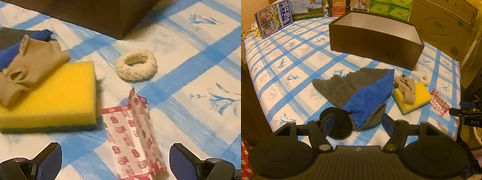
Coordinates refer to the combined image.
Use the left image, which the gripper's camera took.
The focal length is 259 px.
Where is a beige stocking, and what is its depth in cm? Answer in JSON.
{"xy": [26, 68], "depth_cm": 26.0}
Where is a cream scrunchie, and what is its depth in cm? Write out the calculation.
Pixel: (136, 64)
Endpoints: (115, 71), (156, 61)
Apparent size = √((156 - 115)² + (71 - 61)²) = 42 px
Physical size ≈ 5.1 cm
Distance from the camera = focal length × physical size / apparent size = 259 × 5.1 / 42 = 31.4 cm
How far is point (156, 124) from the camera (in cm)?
26.2
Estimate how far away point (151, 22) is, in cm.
37.8
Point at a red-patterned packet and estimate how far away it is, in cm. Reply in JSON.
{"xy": [134, 141], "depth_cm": 25.0}
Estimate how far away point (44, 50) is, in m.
0.279
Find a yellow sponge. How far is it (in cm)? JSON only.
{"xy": [54, 103], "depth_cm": 24.7}
